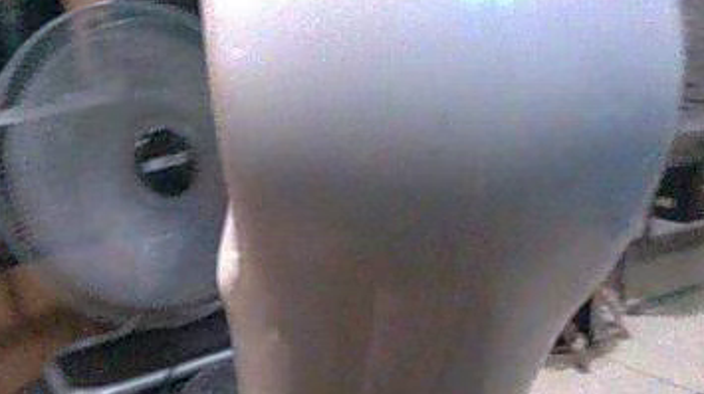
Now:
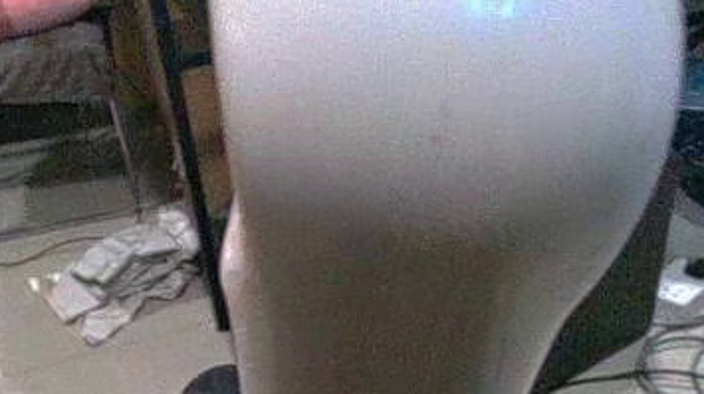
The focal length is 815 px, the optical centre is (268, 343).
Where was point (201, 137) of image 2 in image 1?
out of view
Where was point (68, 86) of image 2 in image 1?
out of view
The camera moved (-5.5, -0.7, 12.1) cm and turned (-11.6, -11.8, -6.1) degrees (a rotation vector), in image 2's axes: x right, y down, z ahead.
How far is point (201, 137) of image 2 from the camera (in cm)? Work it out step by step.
In image 1: out of view, so can't triangulate
Estimated depth ≈ 117.9 cm
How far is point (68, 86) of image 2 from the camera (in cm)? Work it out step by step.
In image 1: out of view, so can't triangulate
Estimated depth ≈ 148.0 cm
